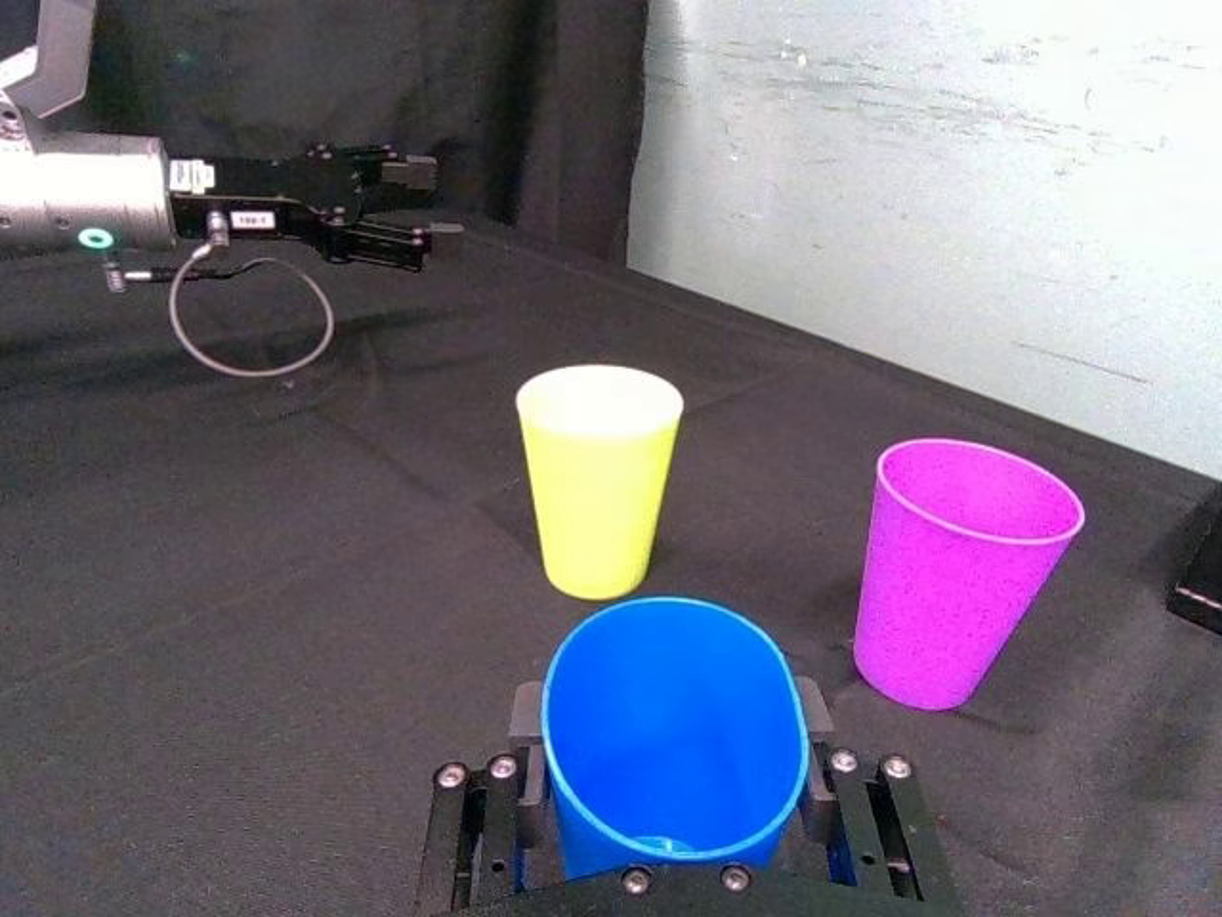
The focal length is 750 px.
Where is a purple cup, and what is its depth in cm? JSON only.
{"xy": [930, 545], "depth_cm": 22.8}
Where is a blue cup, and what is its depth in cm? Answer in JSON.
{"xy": [676, 749], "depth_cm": 19.0}
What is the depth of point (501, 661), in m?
0.279
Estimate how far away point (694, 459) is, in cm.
41.6
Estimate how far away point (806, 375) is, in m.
0.519
